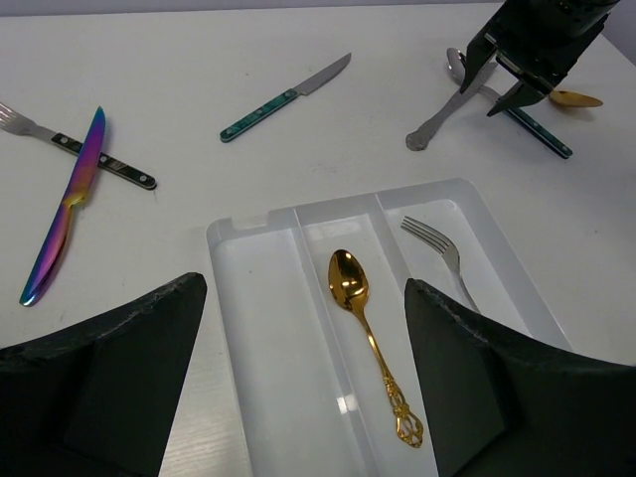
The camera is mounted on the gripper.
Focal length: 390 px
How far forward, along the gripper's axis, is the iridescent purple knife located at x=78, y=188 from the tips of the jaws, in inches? That'd be 7 inches.
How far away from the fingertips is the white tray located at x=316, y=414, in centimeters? About 18 centimeters from the white tray located at x=316, y=414.
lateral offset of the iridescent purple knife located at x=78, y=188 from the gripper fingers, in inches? 9 inches to the left.
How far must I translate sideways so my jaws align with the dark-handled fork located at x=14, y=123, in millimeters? 306 millimeters to the left to line up with the dark-handled fork located at x=14, y=123.
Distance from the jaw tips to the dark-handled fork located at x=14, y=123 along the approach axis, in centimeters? 26 centimeters in the pointing direction.
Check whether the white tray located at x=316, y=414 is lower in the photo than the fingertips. Yes.
